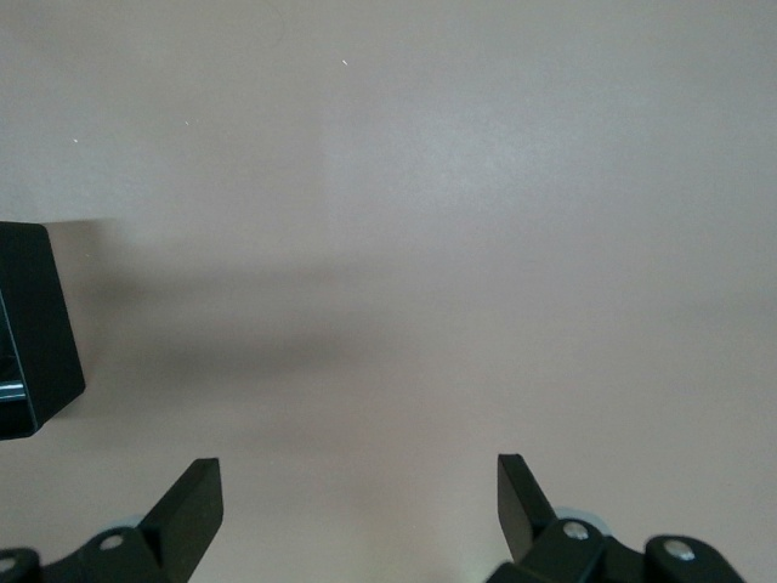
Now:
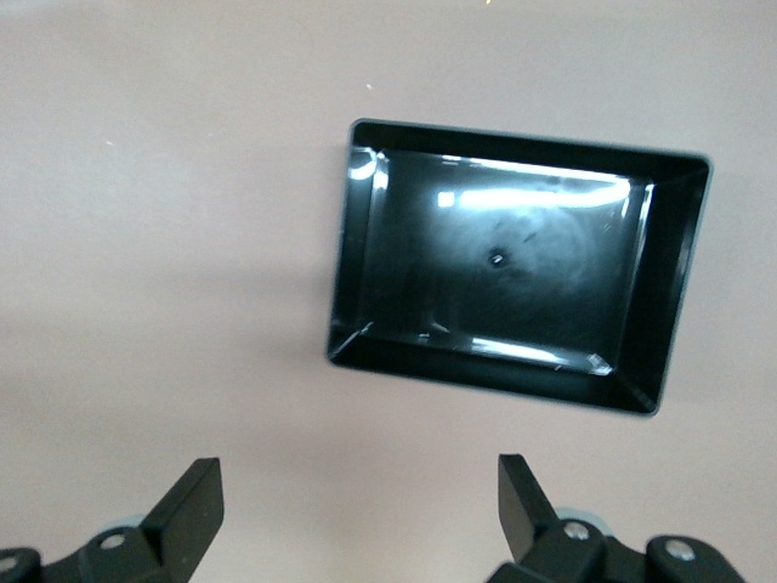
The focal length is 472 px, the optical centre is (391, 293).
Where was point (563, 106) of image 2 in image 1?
[531, 73]
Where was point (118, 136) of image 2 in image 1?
[85, 132]
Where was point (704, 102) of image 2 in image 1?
[652, 63]
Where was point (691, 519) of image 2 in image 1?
[668, 432]
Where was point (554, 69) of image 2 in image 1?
[520, 39]
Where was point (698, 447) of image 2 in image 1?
[670, 369]
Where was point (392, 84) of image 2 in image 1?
[369, 61]
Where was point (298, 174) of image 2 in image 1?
[283, 157]
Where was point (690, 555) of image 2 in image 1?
on the gripper
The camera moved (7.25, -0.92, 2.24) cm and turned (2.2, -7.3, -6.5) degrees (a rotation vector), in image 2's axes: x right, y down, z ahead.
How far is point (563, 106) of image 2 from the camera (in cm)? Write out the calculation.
In image 1: (531, 73)
Lens distortion: small
Without the rotation = (531, 73) rotated by (-2.2, 7.3, 6.5) degrees = (621, 105)
Disparity in x = 621 - 563 = 58 px
Pixels from centre = 621 - 391 = 230 px
Depth = (focal length * move right - pixels from centre * move ahead) / disparity = (472 * 7.25 - 230 * 2.24) / 58 = (3422 - 515.2) / 58 = 2906.8 / 58 = 50.1 cm
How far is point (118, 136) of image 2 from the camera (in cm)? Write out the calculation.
In image 1: (85, 132)
Lens distortion: small
Without the rotation = (85, 132) rotated by (-2.2, 7.3, 6.5) degrees = (184, 134)
Disparity in x = 184 - 118 = 66 px
Pixels from centre = 184 - 391 = -207 px
Depth = (focal length * move right - pixels from centre * move ahead) / disparity = (472 * 7.25 - (-207) * 2.24) / 66 = (3422 - (-463.68)) / 66 = 3885.68 / 66 = 58.9 cm
